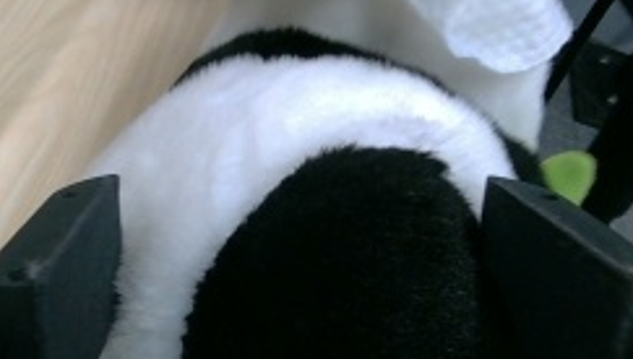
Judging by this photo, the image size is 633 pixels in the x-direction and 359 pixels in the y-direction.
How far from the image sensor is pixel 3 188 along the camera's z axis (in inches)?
8.58

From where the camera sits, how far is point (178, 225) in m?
0.12

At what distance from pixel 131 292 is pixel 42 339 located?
0.05 metres

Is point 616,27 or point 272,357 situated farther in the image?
point 616,27

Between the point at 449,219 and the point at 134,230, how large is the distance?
0.07 metres

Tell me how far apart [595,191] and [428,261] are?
503 mm

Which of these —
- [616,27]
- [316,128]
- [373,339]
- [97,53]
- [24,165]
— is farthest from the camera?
[616,27]

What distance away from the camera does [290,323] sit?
11.1cm

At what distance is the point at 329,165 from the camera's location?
12.4 cm

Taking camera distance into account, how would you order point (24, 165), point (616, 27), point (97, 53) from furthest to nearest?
1. point (616, 27)
2. point (97, 53)
3. point (24, 165)

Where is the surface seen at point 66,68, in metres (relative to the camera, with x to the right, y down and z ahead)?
(-0.121, -0.053, 0.259)

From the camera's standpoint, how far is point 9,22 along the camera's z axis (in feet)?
0.87

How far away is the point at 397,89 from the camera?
138 millimetres

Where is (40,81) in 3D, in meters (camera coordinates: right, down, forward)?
(-0.130, -0.046, 0.251)

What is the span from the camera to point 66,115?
245mm

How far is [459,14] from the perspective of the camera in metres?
0.14

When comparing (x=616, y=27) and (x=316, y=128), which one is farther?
(x=616, y=27)

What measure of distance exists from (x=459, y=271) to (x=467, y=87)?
72 mm

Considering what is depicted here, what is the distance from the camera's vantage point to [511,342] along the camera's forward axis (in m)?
0.09

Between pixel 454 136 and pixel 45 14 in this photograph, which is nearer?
pixel 454 136

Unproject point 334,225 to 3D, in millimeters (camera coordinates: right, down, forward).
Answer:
(3, 9, 117)

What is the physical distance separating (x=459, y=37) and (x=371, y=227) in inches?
2.25
